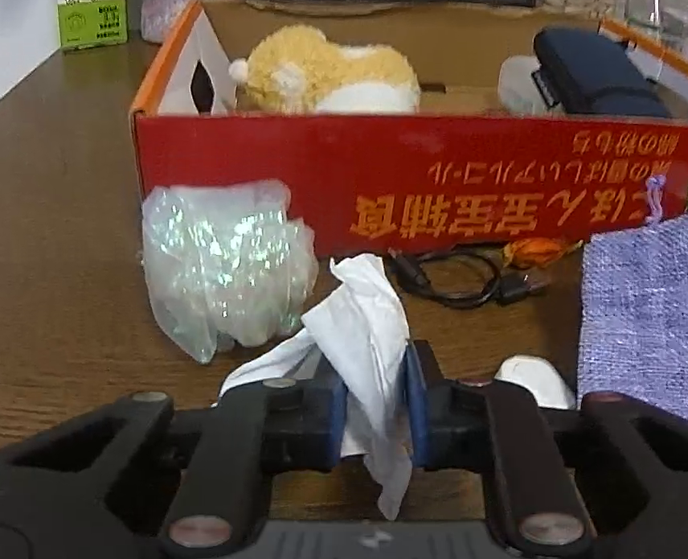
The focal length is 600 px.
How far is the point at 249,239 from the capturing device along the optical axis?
189mm

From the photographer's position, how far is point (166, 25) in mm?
536

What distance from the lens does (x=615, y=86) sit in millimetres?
308

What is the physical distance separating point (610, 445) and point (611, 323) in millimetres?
132

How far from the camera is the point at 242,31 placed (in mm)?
415

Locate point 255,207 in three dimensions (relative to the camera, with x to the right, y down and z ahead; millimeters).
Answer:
(-29, -23, 196)

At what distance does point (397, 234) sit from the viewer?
26.3 centimetres

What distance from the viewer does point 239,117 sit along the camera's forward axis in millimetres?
219

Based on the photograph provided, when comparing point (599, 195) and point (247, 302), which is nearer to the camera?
point (247, 302)

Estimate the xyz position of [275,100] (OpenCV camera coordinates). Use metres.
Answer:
(-0.041, -0.104, 0.339)

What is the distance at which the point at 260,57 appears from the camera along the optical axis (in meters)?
0.334

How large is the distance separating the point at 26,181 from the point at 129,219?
0.292 ft

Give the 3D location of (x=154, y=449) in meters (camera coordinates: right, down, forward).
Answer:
(-0.029, 0.027, 0.087)

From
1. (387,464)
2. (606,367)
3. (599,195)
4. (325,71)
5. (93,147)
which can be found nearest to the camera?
(387,464)

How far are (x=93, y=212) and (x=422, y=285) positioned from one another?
17.7cm

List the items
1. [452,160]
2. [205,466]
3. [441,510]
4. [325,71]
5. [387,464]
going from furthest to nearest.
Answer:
[325,71]
[452,160]
[441,510]
[387,464]
[205,466]

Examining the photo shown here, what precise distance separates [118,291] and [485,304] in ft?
0.515

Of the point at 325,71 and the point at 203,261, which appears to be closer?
the point at 203,261

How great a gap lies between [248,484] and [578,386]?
0.151 meters

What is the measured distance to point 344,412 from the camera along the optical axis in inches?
4.61

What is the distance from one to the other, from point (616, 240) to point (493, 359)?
0.065m

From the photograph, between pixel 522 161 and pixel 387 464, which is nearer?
pixel 387 464

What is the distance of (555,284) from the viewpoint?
0.261m
